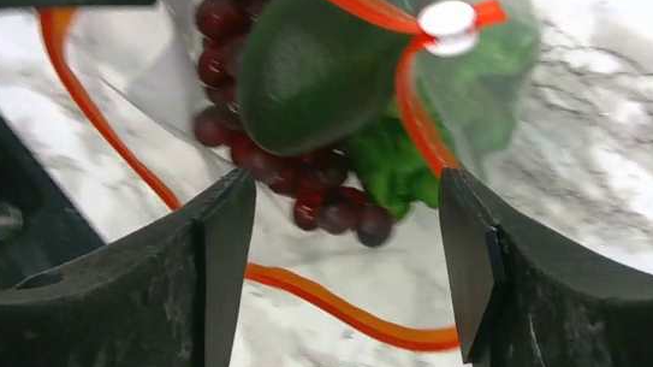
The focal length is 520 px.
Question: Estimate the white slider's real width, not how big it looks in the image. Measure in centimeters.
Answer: 1.5

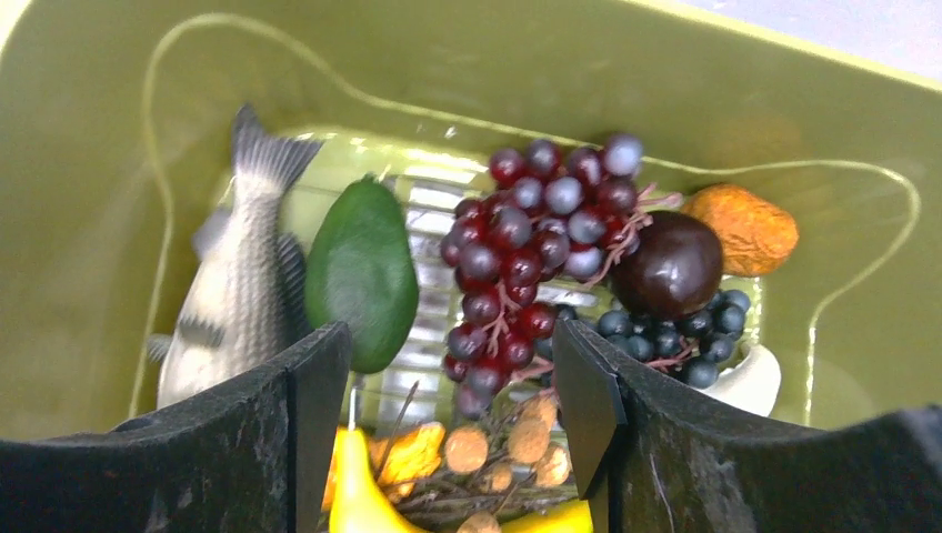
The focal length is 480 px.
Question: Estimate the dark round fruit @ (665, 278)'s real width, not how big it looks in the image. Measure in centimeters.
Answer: 4.8

